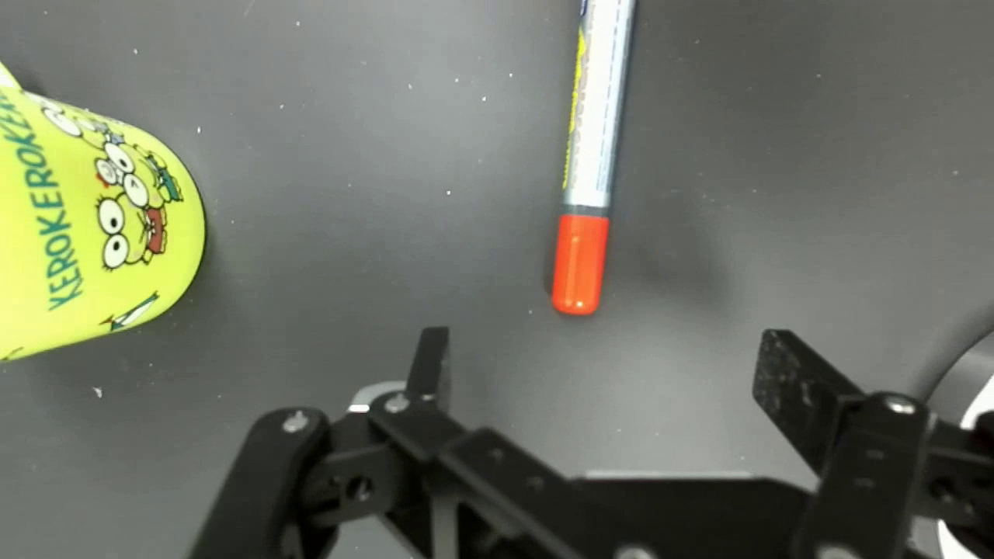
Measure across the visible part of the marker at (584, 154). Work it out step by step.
Physical size ≈ 1.8 cm
Endpoints: (566, 153), (615, 158)
Size in the image = √((615 - 566)² + (158 - 153)²) = 49 px
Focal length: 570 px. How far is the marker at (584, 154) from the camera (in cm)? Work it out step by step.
Depth = focal length · physical size / size in the image = 570 · 1.8 / 49 = 20.9 cm
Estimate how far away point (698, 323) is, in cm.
22.5
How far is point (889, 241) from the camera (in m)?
0.220
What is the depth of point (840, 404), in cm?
12.3
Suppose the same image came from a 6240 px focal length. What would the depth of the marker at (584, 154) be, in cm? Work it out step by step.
Depth = focal length · physical size / size in the image = 6240 · 1.8 / 49 = 229.2 cm
